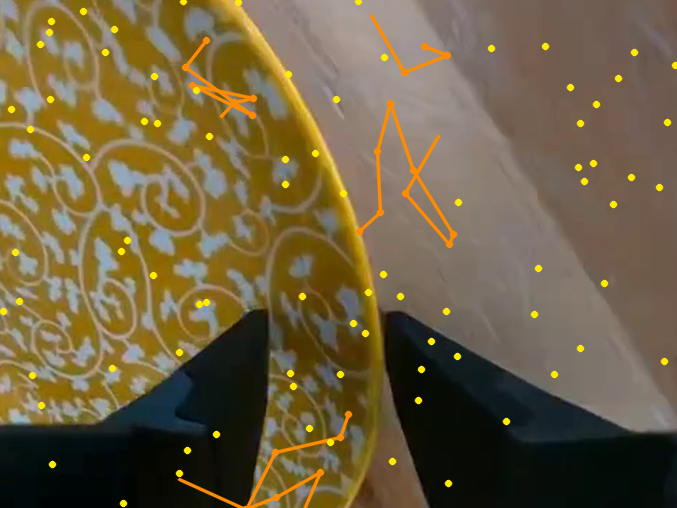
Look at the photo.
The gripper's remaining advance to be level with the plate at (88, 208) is 21 mm.
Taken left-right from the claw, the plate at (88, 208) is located 63 mm left.
